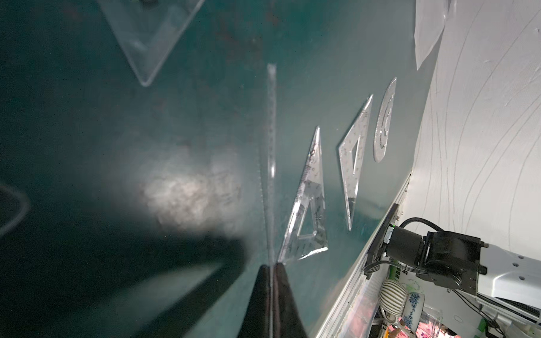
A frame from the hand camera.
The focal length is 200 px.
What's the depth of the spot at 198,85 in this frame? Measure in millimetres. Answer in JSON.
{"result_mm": 61}
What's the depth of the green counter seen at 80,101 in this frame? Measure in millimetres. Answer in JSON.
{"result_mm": 43}
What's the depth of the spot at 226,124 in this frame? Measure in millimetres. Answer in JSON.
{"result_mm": 72}
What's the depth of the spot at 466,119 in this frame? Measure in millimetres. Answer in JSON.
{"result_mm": 516}
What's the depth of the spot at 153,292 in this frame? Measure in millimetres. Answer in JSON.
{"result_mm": 66}
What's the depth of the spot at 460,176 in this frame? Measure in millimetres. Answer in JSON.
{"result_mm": 556}
